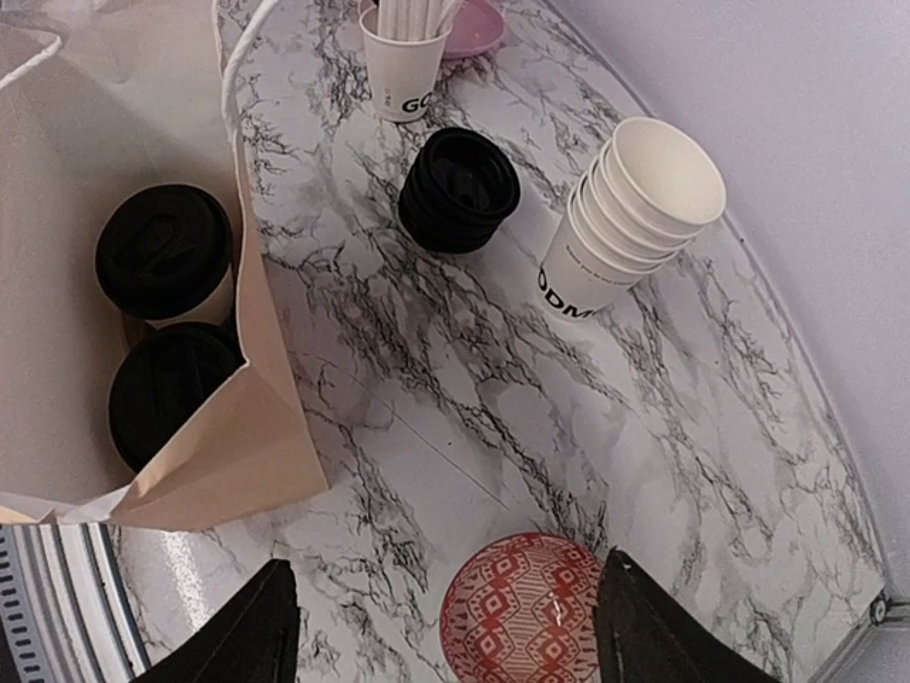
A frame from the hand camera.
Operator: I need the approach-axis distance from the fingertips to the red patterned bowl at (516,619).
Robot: Roughly 5.0 inches.
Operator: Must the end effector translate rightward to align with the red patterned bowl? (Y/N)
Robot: Y.
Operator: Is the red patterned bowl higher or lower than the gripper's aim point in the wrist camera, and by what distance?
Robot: 9.0 inches down.
